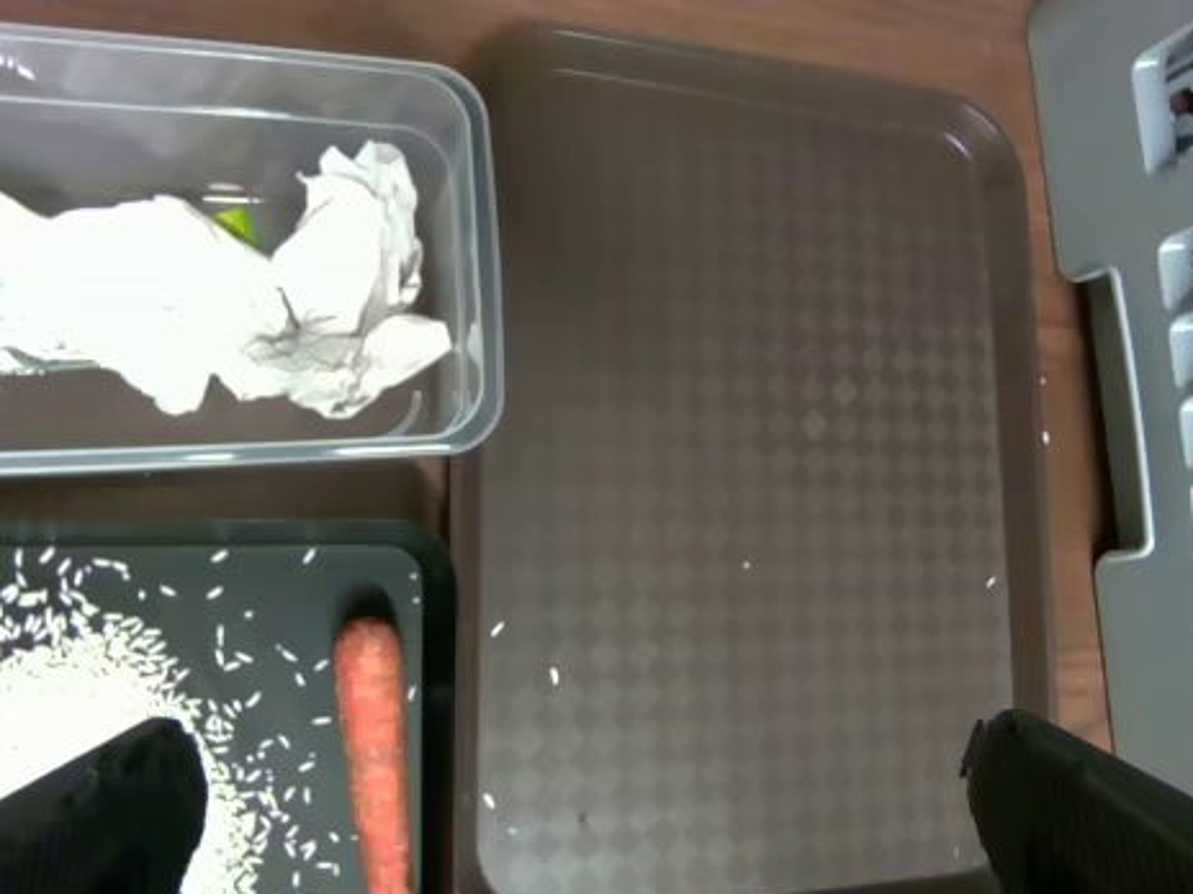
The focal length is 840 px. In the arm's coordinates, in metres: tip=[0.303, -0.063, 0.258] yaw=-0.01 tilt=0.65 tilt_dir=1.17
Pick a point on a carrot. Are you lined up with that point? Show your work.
Carrot: at (371, 646)
Where the gripper would land if lowered vertically: (400, 631)
Offset right in the image ~ -0.011 m
Offset up in the image ~ -0.006 m
Image right, in the arm's axes = (cos(yaw), sin(yaw)) = (cos(-0.01), sin(-0.01)) = (1.000, -0.010)
Image up, in the arm's axes = (-sin(yaw), cos(yaw)) = (0.010, 1.000)
Move = offset right * image right + offset up * image up = -0.011 * (1.000, -0.010) + (-0.006) * (0.010, 1.000) = (-0.011, -0.006) m
Goal = tip + move = (0.303, -0.063) + (-0.011, -0.006) = (0.292, -0.069) m
Length of the move = sqrt((-0.011)**2 + (-0.006)**2) = 0.013 m
Lined up (within 0.02 m)? 0.013 < 0.02, so yes
